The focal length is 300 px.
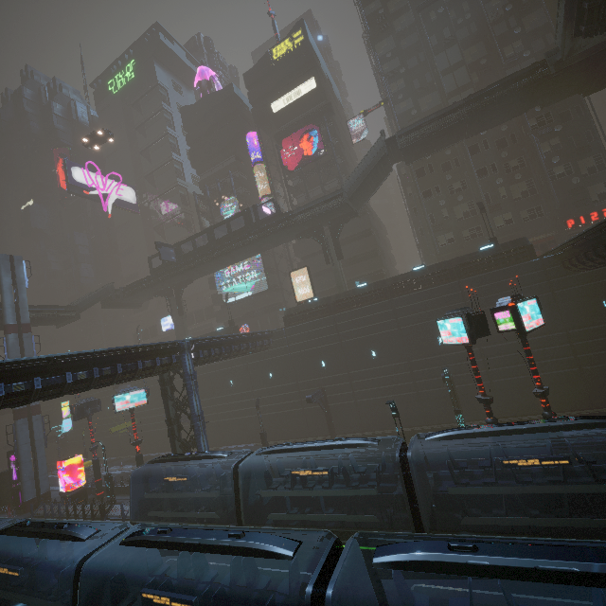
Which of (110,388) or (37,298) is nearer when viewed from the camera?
(110,388)

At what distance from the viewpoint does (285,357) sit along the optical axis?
33625 millimetres

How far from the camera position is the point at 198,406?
73.7 feet

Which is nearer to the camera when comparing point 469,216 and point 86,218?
point 469,216

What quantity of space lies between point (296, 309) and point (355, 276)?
498 inches

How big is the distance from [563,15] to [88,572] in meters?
41.1

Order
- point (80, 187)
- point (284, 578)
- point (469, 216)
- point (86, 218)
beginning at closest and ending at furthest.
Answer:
point (284, 578) → point (469, 216) → point (80, 187) → point (86, 218)

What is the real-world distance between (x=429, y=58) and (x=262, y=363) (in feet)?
143

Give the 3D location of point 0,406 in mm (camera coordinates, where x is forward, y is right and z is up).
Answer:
(13633, -13612, -4665)

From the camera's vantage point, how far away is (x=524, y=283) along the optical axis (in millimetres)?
24500

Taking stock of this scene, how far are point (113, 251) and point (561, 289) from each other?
3392 inches

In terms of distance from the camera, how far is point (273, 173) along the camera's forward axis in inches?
2493

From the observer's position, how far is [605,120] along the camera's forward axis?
6725cm

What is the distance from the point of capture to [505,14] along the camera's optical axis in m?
33.9

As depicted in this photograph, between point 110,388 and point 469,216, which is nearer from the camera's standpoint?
point 469,216

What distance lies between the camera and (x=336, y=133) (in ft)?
145

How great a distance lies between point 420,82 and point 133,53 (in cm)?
6966

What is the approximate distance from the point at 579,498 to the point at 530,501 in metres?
1.54

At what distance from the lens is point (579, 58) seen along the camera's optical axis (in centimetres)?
2338

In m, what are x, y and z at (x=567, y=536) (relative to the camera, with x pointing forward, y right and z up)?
(9.38, 8.19, -7.22)

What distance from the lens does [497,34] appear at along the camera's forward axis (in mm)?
34250

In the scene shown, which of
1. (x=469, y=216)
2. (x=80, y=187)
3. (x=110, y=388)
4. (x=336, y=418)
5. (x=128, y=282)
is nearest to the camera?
(x=336, y=418)

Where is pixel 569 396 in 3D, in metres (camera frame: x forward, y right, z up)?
(23.31, 20.51, -7.18)
